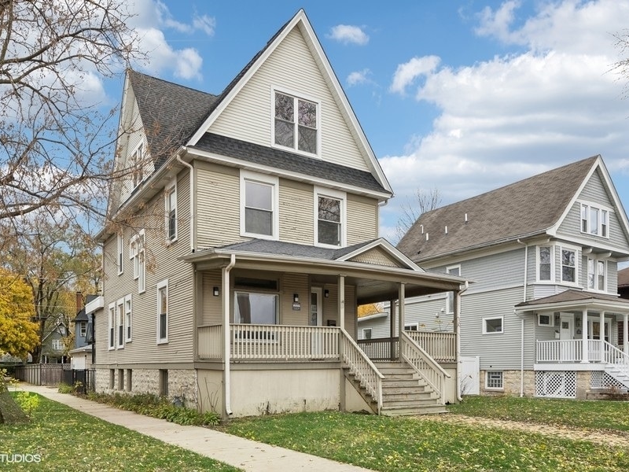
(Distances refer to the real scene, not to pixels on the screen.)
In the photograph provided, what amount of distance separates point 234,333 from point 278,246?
123 inches

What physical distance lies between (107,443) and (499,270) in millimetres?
20198

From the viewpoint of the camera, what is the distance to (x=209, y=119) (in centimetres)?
1706

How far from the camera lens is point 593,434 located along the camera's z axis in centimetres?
1254

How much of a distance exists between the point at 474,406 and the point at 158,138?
12.0 meters

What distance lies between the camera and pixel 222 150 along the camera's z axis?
17195 mm

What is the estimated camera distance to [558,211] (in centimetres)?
2583

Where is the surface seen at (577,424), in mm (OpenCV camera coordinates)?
(5781, 4141, 14117)

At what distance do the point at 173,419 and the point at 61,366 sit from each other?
29.8 m

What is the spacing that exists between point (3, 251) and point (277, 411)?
7254 mm

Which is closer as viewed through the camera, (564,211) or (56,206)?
(56,206)

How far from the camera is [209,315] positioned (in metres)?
16.6

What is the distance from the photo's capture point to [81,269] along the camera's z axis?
48713mm

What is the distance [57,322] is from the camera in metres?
62.4

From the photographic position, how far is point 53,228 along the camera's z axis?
1275 cm

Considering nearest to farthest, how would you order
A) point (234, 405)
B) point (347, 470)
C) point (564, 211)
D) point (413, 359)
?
point (347, 470)
point (234, 405)
point (413, 359)
point (564, 211)

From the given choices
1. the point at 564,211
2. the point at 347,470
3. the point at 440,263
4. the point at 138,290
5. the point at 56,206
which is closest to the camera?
the point at 347,470

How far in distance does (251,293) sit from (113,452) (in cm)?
777

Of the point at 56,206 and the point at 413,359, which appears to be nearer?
the point at 56,206

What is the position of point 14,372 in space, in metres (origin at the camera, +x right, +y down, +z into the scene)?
(-23.47, 10.67, 49.18)

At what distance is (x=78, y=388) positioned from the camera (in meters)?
28.1

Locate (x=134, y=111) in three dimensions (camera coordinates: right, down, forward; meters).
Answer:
(-6.23, -4.30, 21.78)

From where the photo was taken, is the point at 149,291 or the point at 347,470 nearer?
the point at 347,470
